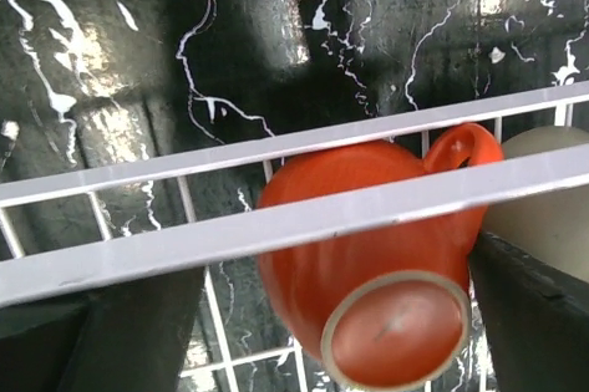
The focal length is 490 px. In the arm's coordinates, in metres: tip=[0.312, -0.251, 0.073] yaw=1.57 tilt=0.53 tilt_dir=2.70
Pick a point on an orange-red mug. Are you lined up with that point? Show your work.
Orange-red mug: at (374, 301)
Spot straight below the gripper: (338, 239)
Offset right in the image ~ -0.001 m
Offset up in the image ~ 0.006 m, after correcting for the viewing angle (in raw pixels, the point is below the landing spot)
Image right, in the arm's axes = (cos(yaw), sin(yaw)) = (cos(1.57), sin(1.57)) = (0.001, 1.000)
Image up, in the arm's axes = (-sin(yaw), cos(yaw)) = (-1.000, 0.001)
Move = offset right * image right + offset up * image up = -0.001 * (0.001, 1.000) + 0.006 * (-1.000, 0.001) = (-0.006, -0.001) m
Goal = tip + move = (0.312, -0.251) + (-0.006, -0.001) = (0.306, -0.252) m
Length of the move = sqrt((-0.006)**2 + (-0.001)**2) = 0.006 m
Lined up (within 0.02 m)? 0.006 < 0.02, so yes
